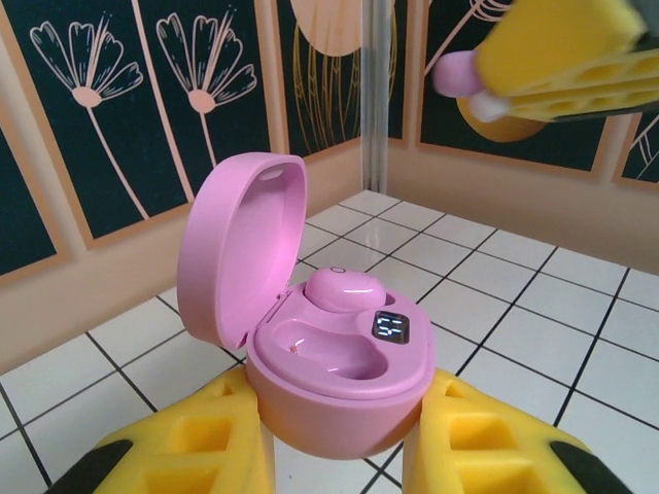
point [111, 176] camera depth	50.6 centimeters.
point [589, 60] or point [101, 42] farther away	Point [101, 42].
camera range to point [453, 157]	79.1 centimeters.
